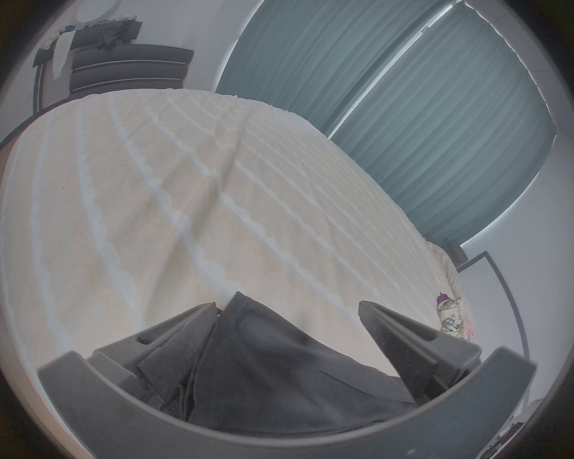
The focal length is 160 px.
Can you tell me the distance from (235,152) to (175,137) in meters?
0.114

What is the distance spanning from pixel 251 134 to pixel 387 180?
1.401 metres

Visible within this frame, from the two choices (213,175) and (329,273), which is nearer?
(213,175)

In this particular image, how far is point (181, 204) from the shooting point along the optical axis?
0.156m

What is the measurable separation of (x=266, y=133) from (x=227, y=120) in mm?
126

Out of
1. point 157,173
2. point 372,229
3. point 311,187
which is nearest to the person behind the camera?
point 157,173

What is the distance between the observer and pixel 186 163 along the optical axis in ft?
0.623

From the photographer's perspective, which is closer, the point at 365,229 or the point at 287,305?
the point at 287,305

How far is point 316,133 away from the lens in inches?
34.87

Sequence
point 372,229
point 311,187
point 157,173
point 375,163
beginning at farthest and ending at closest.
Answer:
point 375,163, point 372,229, point 311,187, point 157,173

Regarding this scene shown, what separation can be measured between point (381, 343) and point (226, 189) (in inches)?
9.01

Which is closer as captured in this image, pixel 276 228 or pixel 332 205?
pixel 276 228

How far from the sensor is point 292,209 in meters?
0.263

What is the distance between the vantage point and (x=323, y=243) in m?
0.255

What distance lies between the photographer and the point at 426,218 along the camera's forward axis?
4.081 ft

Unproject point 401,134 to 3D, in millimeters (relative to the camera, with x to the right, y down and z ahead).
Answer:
(999, -827, 1018)

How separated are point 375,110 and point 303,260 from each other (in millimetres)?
1537

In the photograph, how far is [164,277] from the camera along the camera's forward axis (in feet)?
0.352

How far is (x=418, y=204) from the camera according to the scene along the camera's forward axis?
122.8cm

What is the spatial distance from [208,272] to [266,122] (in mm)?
572

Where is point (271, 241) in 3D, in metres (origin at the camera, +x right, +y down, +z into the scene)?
(-0.020, 0.016, 0.197)

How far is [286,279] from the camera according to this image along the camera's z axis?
17.6 cm

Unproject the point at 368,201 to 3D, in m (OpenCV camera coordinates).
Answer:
(0.321, -0.109, 0.563)
